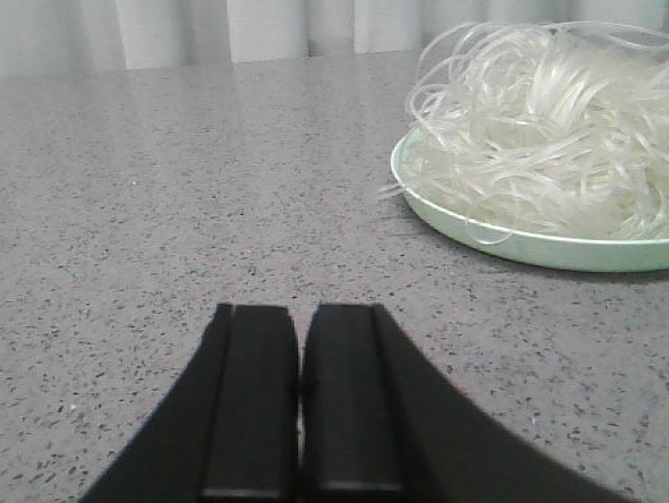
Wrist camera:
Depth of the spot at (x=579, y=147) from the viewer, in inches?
Close to 11.0 in.
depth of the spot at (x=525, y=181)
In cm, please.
Depth: 27.4 cm.
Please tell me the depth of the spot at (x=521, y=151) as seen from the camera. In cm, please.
It's roughly 28.3 cm from the lens.
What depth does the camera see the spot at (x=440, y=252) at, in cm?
About 30.5 cm.
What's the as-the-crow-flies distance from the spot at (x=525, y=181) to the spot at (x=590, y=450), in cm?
I get 11.4 cm.
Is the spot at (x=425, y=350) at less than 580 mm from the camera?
yes
